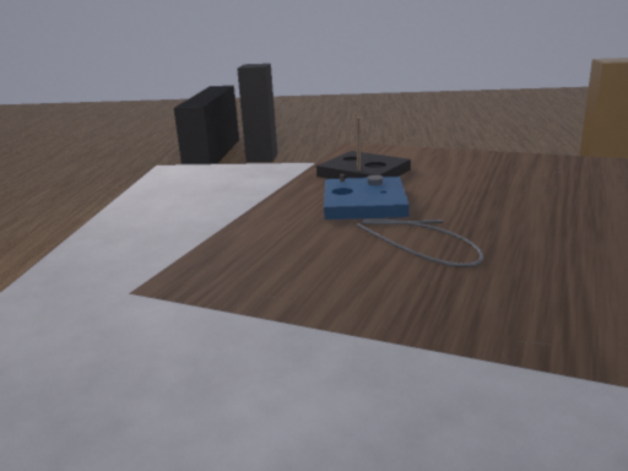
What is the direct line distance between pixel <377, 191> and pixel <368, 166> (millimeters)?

around 102 mm

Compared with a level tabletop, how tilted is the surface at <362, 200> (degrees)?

around 1°

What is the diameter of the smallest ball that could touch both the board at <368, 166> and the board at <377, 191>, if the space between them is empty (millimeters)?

around 5 mm

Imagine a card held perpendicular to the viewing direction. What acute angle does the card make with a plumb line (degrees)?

around 23°

